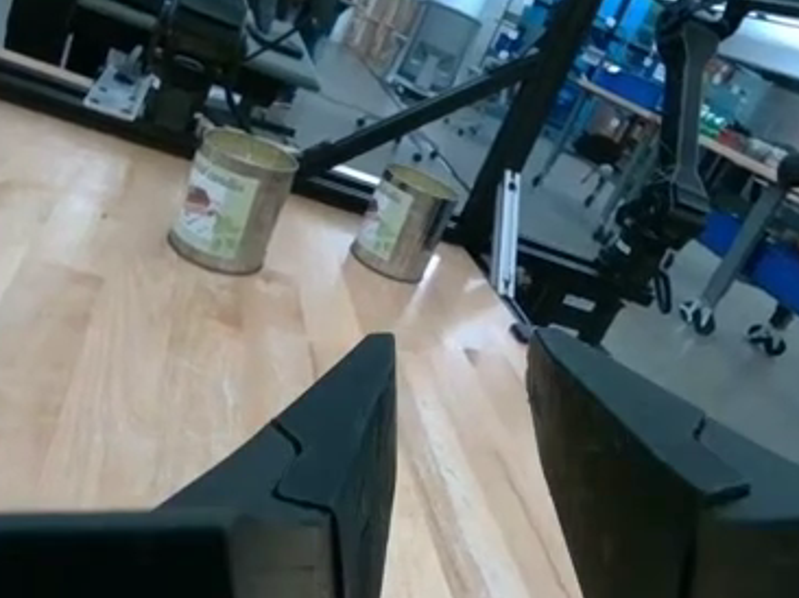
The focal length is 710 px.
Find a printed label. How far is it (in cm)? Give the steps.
Position in the image: (215, 217)
Edge pixels: (203, 251), (226, 174)
Apparent size = √((226 − 203)² + (251 − 174)²) = 80 px
Actual size ≈ 6.1 cm
Distance from the camera = focal length × actual size ÷ apparent size = 710 × 6.1 ÷ 80 = 54.1 cm
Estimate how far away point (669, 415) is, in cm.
7.5
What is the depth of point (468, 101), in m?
0.773
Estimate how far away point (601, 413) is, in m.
0.077
